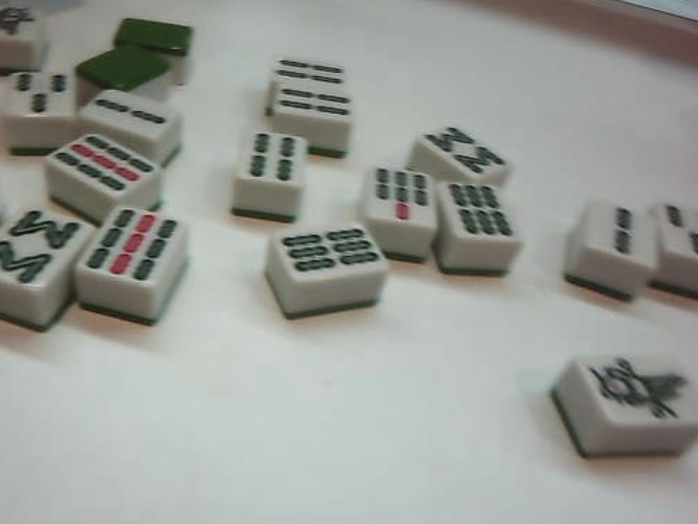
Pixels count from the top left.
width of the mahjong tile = 49 millimetres.
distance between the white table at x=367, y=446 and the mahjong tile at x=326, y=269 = 72 millimetres.
